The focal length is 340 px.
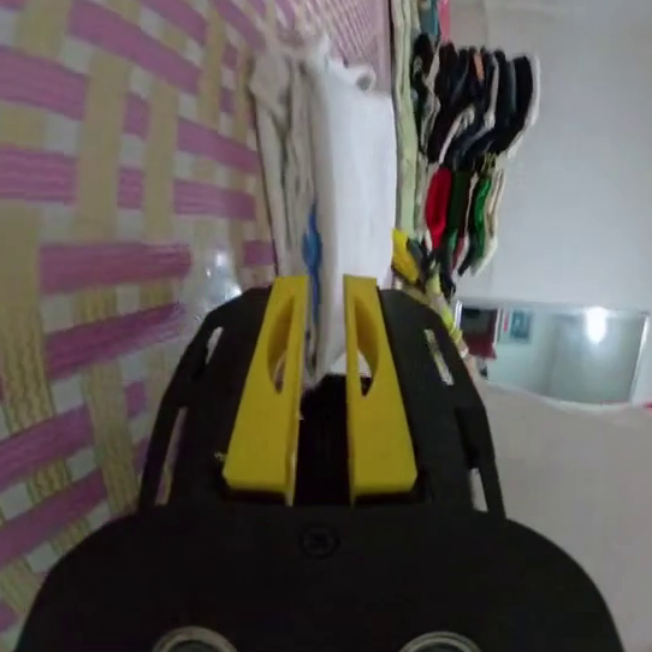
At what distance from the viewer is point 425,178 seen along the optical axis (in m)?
0.839

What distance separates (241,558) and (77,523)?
0.288 ft

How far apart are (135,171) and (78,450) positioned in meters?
0.096

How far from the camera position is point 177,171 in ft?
0.387

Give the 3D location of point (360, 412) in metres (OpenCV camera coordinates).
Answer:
(0.008, 0.020, 0.078)

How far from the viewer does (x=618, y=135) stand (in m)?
1.371

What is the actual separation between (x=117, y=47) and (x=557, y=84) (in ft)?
7.875

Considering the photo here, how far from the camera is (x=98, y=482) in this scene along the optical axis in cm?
9.9

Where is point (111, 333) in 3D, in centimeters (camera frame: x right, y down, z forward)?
(-7.3, 0.5, 10.3)

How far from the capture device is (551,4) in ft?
3.916

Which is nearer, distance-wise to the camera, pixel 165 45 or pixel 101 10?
pixel 101 10

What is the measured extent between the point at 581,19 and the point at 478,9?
72.6 centimetres

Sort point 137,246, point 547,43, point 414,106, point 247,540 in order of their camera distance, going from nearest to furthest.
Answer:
point 247,540 → point 137,246 → point 414,106 → point 547,43

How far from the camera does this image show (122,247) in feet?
0.332

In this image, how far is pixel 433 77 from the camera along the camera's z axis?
2.402 feet

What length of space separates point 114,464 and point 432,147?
1.180 metres

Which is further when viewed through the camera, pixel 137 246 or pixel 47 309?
pixel 137 246

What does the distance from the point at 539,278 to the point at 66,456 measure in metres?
2.200

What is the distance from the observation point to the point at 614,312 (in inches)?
65.88

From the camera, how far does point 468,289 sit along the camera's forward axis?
76.30 inches

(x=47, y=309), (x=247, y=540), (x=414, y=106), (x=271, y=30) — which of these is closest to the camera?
(x=247, y=540)

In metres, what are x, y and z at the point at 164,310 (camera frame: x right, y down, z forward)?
(-0.064, -0.005, 0.126)

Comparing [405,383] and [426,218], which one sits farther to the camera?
[426,218]
